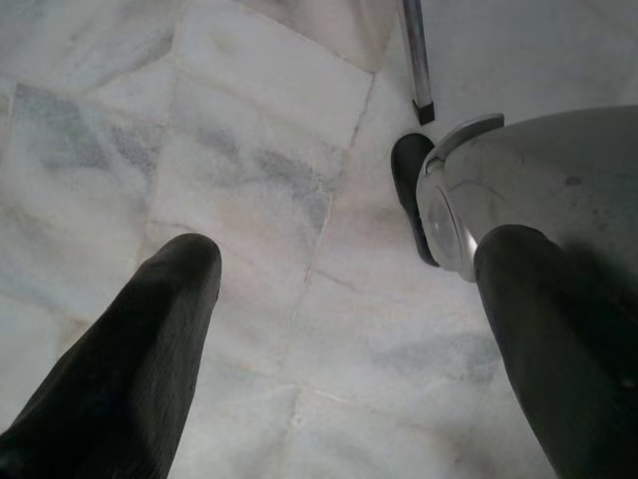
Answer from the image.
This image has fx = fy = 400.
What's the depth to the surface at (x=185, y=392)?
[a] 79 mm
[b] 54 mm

[a] 79 mm

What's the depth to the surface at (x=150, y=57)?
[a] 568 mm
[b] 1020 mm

[a] 568 mm

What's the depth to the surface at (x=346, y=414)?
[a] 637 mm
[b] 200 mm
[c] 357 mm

[a] 637 mm

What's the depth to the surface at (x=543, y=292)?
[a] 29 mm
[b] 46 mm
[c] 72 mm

[c] 72 mm

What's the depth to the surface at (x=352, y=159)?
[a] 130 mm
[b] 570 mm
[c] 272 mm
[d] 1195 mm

[b] 570 mm

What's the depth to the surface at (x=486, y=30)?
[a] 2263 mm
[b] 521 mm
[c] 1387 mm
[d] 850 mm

[b] 521 mm

